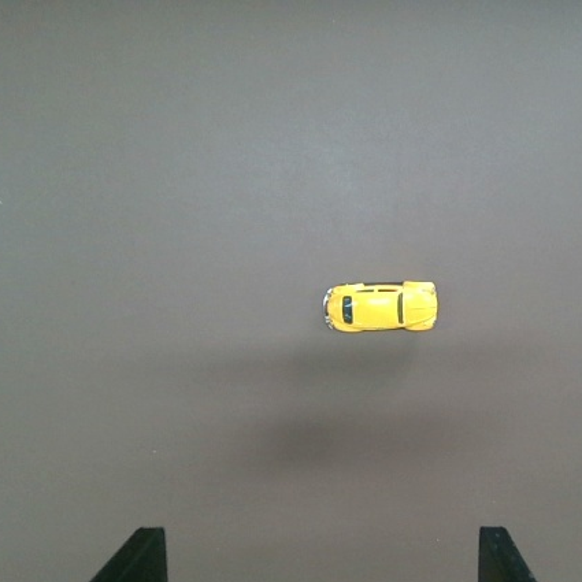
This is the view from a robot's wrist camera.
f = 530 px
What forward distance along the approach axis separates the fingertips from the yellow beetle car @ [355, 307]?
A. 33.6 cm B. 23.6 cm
A
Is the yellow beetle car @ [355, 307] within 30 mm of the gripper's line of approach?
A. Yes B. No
B
